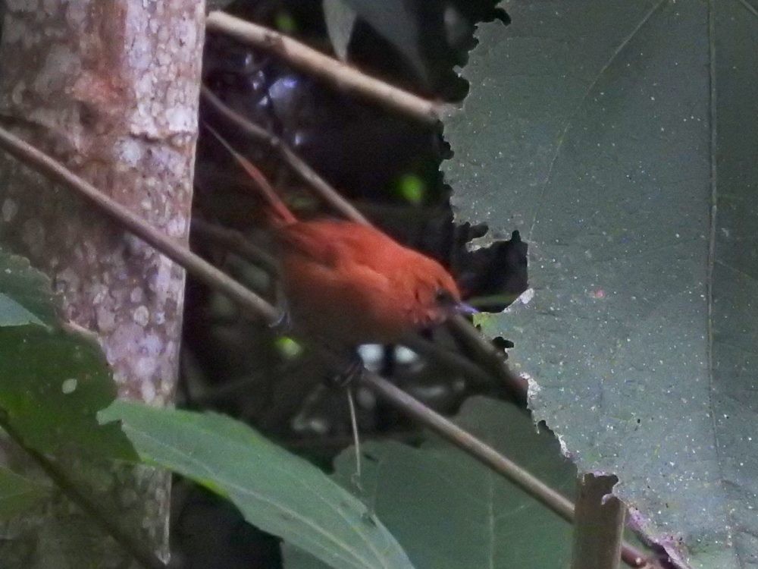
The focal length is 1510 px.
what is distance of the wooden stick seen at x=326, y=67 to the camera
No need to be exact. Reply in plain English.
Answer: Somewhere near 639 mm.
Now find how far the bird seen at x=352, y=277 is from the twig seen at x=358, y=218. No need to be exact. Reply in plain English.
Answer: I get 26 mm.
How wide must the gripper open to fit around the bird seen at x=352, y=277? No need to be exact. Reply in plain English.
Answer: Maybe 55 mm.
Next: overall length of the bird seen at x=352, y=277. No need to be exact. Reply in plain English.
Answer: Approximately 135 mm.
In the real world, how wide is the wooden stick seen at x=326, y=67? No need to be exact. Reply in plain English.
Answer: Something like 9 mm.
